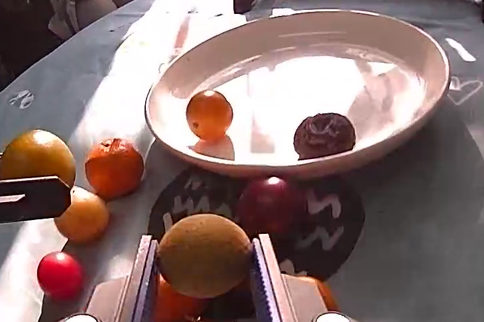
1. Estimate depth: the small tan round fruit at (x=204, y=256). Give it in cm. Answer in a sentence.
The small tan round fruit at (x=204, y=256) appears at a camera distance of 10.8 centimetres.
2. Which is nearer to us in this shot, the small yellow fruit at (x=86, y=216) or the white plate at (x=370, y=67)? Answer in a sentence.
When the small yellow fruit at (x=86, y=216) and the white plate at (x=370, y=67) are compared by distance to the camera, the closer is the small yellow fruit.
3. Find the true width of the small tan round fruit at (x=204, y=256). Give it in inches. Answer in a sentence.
To grasp the small tan round fruit at (x=204, y=256), the gripper must open about 1.0 inches.
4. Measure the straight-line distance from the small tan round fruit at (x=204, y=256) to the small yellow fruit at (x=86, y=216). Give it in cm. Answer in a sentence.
A straight line from the small tan round fruit at (x=204, y=256) to the small yellow fruit at (x=86, y=216) would be 17.6 centimetres long.
